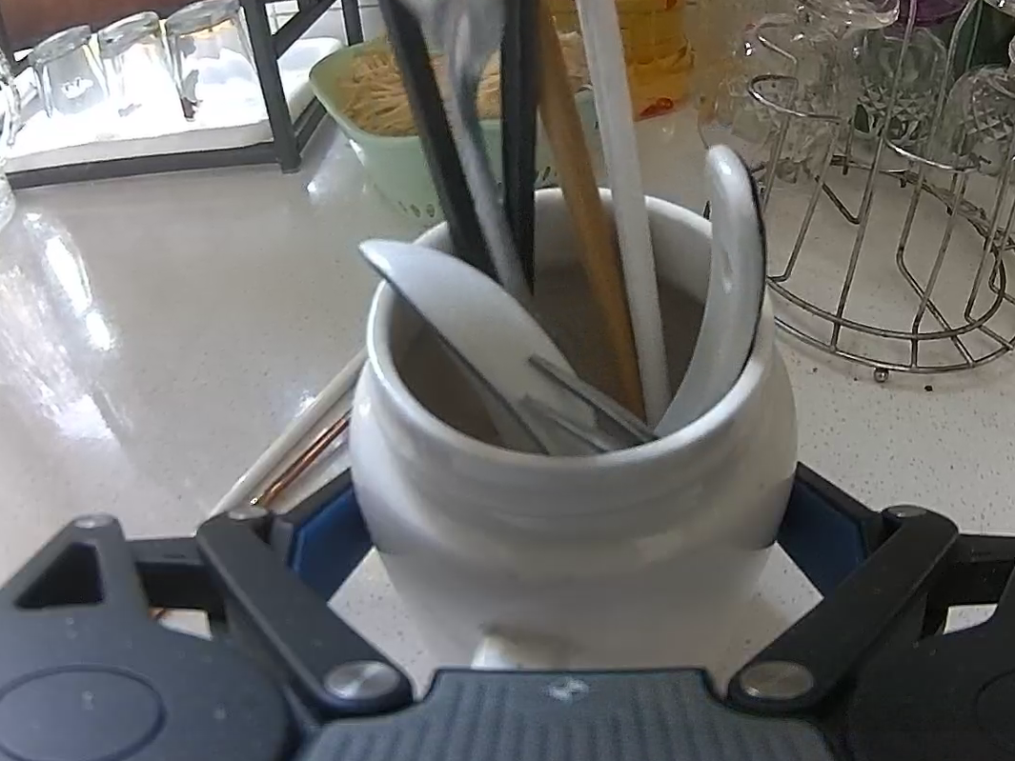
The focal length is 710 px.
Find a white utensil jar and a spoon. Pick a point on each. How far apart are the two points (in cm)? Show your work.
White utensil jar: pixel (626, 559), depth: about 8.7 cm
Spoon: pixel (738, 253), depth: about 9.7 cm
Offset in the image plane: about 4.3 cm
Depth offset = 9.7 - 8.7 = 1.0 cm
Straight-line distance = sqrt(offset in the image plane^2 + depth offset^2) = sqrt(4.3^2 + 1.0^2) = 4.4 cm
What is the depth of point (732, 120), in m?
0.421
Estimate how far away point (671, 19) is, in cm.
40.3
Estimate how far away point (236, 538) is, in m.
0.077
